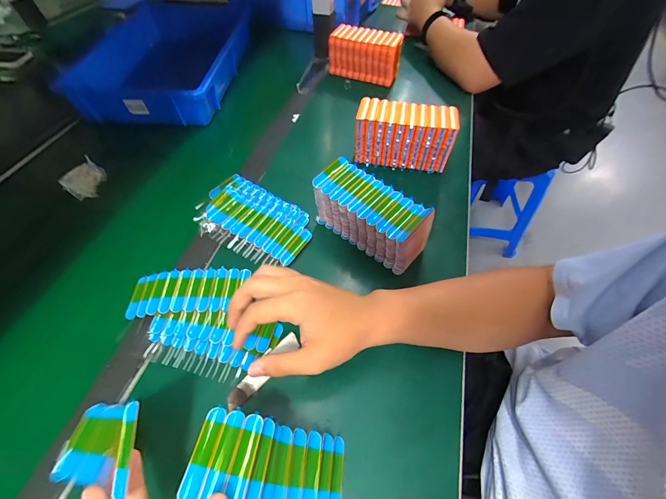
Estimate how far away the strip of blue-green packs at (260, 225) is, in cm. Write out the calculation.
Edge pixels: (208, 193), (306, 245)
Physical span ≈ 16.6 cm
Span in the image = sqrt((306 - 208)^2 + (245 - 193)^2) = 111 px
Focal length ≈ 310 px
Distance from the camera = focal length * physical span / span in the image = 310 * 16.6 / 111 = 46.4 cm
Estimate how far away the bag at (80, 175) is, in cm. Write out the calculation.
Edge pixels: (97, 165), (71, 195)
Physical span ≈ 6.5 cm
Span in the image = sqrt((97 - 71)^2 + (195 - 165)^2) = 40 px
Distance from the camera = focal length * physical span / span in the image = 310 * 6.5 / 40 = 50.4 cm
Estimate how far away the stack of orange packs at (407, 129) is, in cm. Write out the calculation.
Edge pixels: (355, 118), (459, 129)
Physical span ≈ 17.8 cm
Span in the image = sqrt((459 - 355)^2 + (129 - 118)^2) = 105 px
Distance from the camera = focal length * physical span / span in the image = 310 * 17.8 / 105 = 52.6 cm
